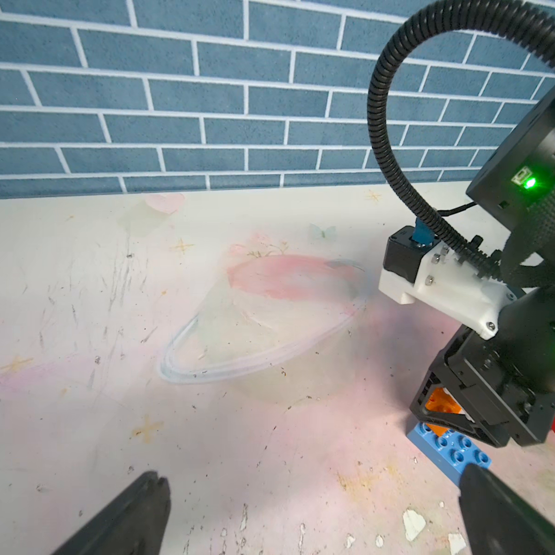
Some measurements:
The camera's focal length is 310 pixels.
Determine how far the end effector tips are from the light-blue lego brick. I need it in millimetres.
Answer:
216
